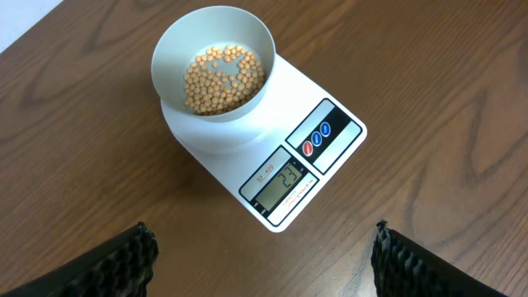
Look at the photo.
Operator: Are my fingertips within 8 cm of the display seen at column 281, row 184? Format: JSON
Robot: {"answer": false}
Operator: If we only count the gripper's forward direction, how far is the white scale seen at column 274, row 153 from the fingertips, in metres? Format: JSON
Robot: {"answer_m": 0.184}
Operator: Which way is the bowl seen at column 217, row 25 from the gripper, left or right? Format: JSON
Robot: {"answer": "left"}
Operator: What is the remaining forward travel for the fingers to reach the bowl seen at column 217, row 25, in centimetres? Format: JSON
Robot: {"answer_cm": 23.9}
